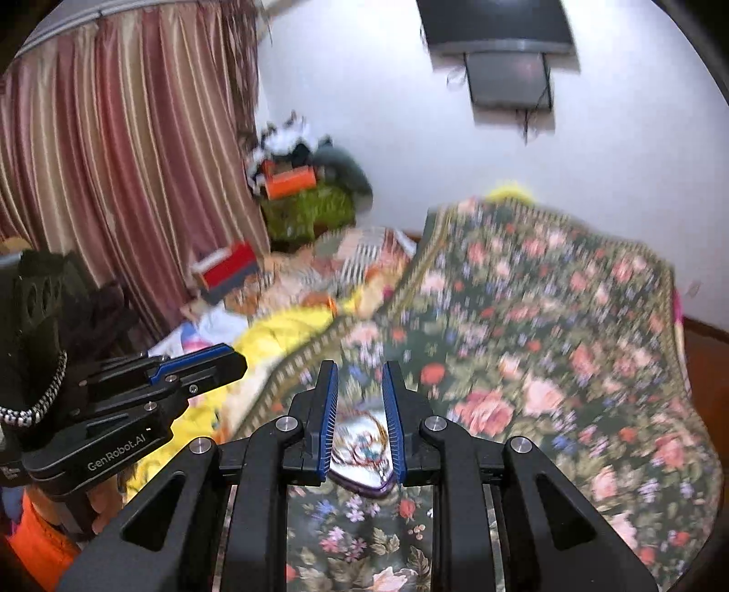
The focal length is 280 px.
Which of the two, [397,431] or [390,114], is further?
[390,114]

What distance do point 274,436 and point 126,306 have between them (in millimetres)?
1570

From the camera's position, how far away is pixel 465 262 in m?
0.582

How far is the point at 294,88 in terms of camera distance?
1.495 meters

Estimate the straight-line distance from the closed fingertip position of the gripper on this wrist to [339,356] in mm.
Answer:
246

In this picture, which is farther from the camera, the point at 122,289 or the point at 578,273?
the point at 122,289

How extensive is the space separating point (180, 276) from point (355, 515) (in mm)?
1681

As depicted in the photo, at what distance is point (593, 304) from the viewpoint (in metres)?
0.435

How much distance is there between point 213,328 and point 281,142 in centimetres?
117.8

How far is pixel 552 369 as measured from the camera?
0.909 ft

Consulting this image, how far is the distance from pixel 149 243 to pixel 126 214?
0.231m

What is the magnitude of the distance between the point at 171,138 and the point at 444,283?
1.753 m

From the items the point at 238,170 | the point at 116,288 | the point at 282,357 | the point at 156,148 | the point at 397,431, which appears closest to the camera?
the point at 397,431

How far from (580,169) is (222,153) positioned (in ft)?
6.576

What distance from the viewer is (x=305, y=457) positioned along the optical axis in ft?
0.218

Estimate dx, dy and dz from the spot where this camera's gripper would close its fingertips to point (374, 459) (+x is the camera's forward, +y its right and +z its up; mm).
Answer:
(103, 17, -110)

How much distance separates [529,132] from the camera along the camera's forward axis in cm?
94.9

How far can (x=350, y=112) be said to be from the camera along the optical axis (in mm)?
1423

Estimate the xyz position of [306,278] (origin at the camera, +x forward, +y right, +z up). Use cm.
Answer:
(91.4, -16.0, 7.3)

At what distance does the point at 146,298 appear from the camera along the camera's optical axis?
1325 mm

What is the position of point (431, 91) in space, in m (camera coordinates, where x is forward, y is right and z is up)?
(1.102, 0.389, 1.069)

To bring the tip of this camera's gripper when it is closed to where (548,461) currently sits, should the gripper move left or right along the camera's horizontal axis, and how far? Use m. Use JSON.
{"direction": "right", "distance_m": 0.051}

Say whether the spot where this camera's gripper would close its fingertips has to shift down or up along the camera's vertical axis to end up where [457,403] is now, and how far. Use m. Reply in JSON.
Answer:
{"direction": "down", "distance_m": 0.070}

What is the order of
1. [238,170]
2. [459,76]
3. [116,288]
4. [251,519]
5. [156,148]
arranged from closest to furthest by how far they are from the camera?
[251,519] → [459,76] → [116,288] → [156,148] → [238,170]

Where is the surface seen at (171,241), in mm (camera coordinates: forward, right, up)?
(1391, -1088, 358)

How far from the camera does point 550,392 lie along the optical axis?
24.9 cm

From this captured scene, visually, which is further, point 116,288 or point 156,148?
point 156,148
